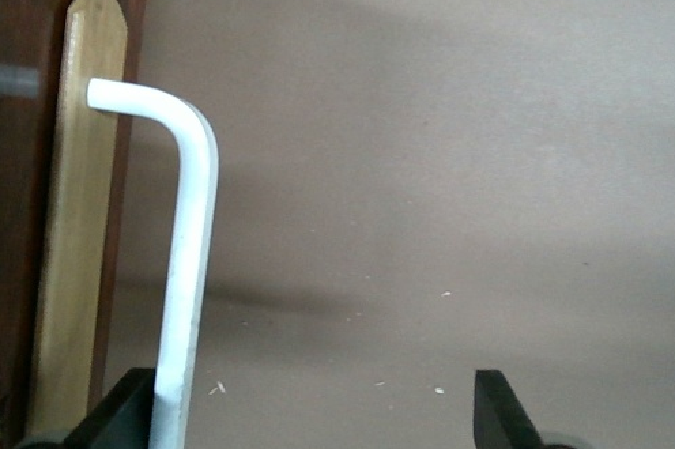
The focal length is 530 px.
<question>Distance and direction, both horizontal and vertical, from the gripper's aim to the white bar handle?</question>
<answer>2.8 centimeters to the left / 8.3 centimeters up</answer>
